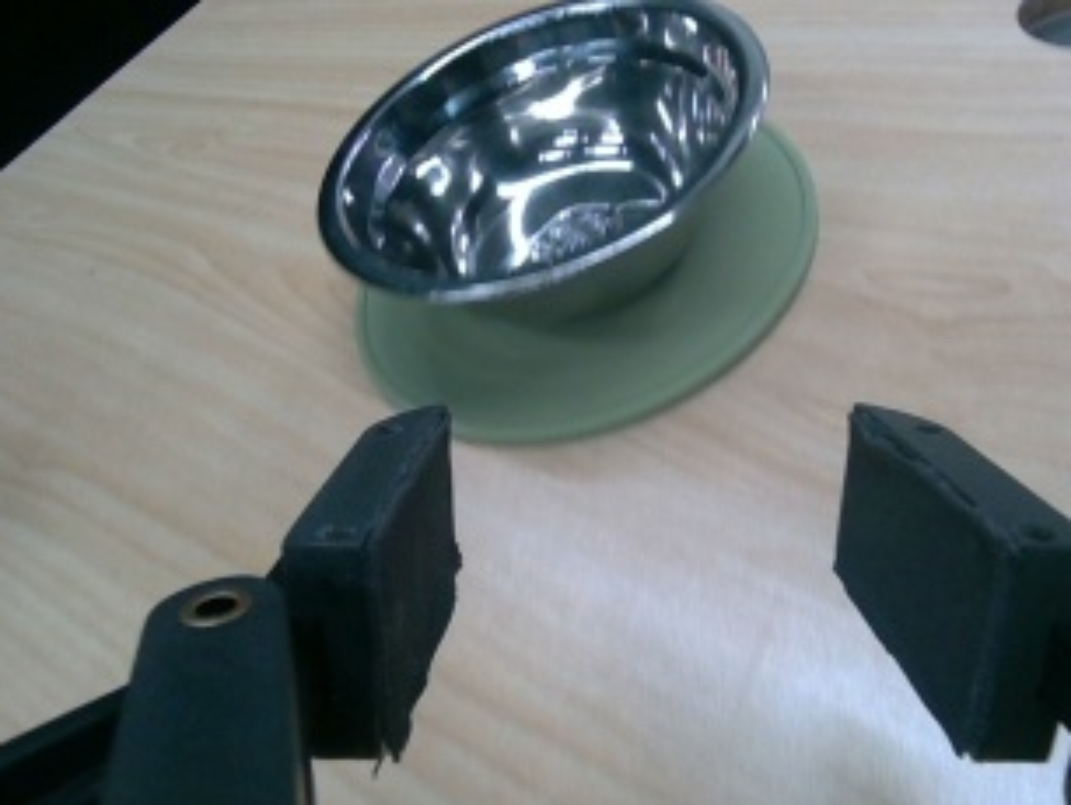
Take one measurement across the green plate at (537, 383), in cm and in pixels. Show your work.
Real span: about 14.2 cm
Edge pixels: (389, 401), (816, 225)
Apparent span = sqrt((816 - 389)^2 + (401 - 225)^2) = 462 px
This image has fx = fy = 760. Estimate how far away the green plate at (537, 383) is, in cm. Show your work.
Distance from the camera = focal length * real span / apparent span = 760 * 14.2 / 462 = 23.4 cm
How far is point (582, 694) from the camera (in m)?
0.173
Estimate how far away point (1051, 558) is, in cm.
7.0
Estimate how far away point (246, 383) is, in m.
0.274
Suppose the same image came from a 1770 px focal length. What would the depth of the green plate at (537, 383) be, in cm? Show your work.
Distance from the camera = focal length * real span / apparent span = 1770 * 14.2 / 462 = 54.4 cm
